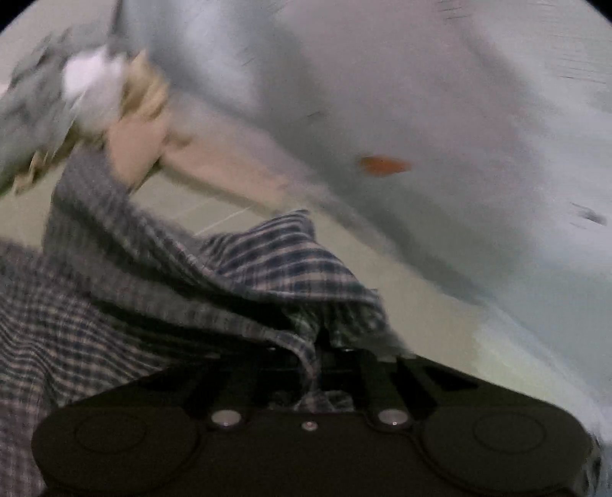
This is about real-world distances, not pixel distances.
dist the spot at pixel (124, 132) to the spot at pixel (248, 177) = 0.20 meters
the spot at pixel (248, 177) distance from viewpoint = 0.39 meters
sensor-to-spot at pixel (411, 470) distance = 0.04 meters
